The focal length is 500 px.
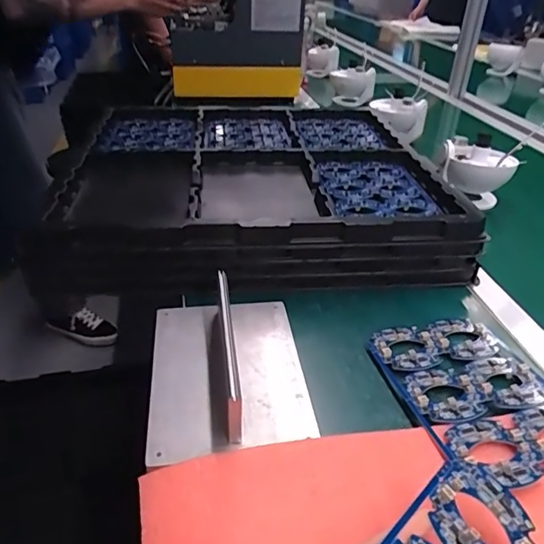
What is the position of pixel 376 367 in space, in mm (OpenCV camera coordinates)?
(103, 94, 490)

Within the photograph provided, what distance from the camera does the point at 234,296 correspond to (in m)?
0.60

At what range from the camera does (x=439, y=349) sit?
0.51 m

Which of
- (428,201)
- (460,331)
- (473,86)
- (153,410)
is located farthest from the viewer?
(473,86)

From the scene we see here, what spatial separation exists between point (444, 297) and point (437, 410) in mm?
224

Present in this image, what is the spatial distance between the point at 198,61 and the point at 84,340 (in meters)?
0.91

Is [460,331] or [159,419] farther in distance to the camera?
[460,331]

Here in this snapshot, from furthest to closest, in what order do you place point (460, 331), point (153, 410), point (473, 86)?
point (473, 86)
point (460, 331)
point (153, 410)

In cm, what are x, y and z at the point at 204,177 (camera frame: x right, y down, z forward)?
(-9.5, -13.4, 70.0)

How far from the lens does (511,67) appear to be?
1796 mm

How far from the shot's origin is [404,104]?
100.7 cm

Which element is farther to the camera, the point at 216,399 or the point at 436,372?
the point at 436,372

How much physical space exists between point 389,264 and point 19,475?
0.68m

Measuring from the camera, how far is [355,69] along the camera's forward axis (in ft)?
4.26

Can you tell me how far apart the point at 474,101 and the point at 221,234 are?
1229 mm

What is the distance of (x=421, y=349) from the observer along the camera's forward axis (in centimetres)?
50.5

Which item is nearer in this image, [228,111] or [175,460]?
[175,460]

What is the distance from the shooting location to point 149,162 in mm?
728

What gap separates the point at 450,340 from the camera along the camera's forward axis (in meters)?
0.52

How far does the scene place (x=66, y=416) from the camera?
2.972 ft

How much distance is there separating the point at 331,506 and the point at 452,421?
0.14 meters

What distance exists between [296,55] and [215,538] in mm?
1185

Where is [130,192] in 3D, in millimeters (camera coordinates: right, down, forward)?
(-194, -110, 680)
